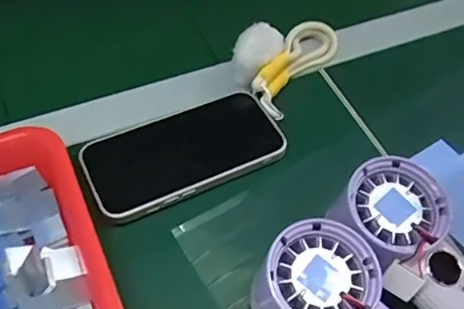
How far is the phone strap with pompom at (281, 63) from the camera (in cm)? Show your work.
Edges: (328, 25), (262, 106)
True size ≈ 9.1 cm
Size in pixels = √((328 − 262)² + (106 − 25)²) = 104 px
Focal length ≈ 460 px
Distance from the camera = focal length × true size ÷ size in pixels = 460 × 9.1 ÷ 104 = 40.2 cm
